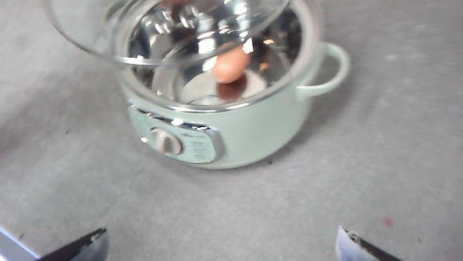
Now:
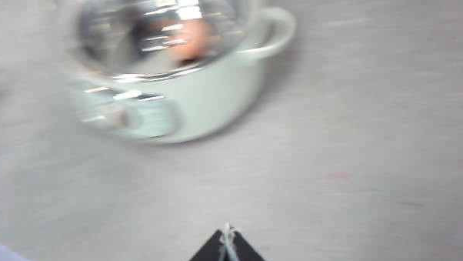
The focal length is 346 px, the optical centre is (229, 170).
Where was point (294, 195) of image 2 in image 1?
[333, 237]
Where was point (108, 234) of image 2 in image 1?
[141, 255]
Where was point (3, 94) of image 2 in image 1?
[56, 104]
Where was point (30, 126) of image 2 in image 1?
[78, 139]
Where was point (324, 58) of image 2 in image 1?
[375, 92]
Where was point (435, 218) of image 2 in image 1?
out of view
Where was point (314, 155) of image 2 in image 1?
[357, 196]
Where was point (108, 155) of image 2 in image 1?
[149, 175]
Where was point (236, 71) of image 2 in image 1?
[284, 106]
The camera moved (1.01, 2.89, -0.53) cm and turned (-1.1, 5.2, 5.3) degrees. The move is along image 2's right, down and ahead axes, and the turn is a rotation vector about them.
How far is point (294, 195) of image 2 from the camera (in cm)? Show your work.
In image 1: (333, 237)
Lens distortion: small
Corrected for the turn = (333, 237) rotated by (1.1, -5.2, -5.3) degrees = (305, 220)
Shift in y = 220 - 195 = 25 px
Pixels from centre = 220 - 170 = 50 px
Depth = (focal length * move down - pixels from centre * move ahead) / shift = (346 * 2.89 - 50 * (-0.53)) / 25 = (999.94 - (-26.5)) / 25 = 1026.44 / 25 = 41.1 cm
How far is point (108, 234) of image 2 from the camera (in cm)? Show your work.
In image 1: (141, 255)
Lens distortion: small
Corrected for the turn = (141, 255) rotated by (1.1, -5.2, -5.3) degrees = (115, 260)
Shift in y = 260 - 234 = 26 px
Pixels from centre = 260 - 170 = 90 px
Depth = (focal length * move down - pixels from centre * move ahead) / shift = (346 * 2.89 - 90 * (-0.53)) / 26 = (999.94 - (-47.7)) / 26 = 1047.64 / 26 = 40.3 cm
